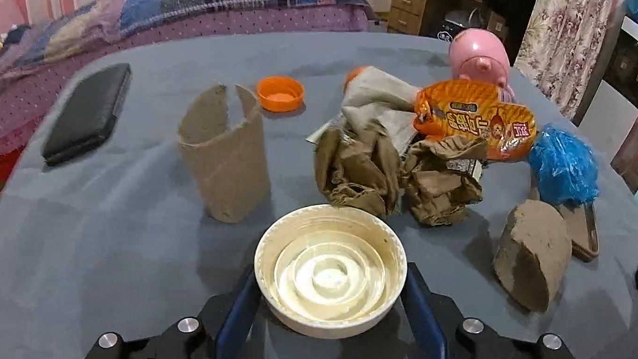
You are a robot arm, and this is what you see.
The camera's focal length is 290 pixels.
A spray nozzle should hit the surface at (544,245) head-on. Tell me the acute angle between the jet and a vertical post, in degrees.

roughly 8 deg

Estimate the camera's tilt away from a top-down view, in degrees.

roughly 45 deg

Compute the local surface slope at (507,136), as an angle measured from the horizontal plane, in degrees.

roughly 30 deg

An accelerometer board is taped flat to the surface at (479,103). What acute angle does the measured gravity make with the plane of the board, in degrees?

roughly 25 deg

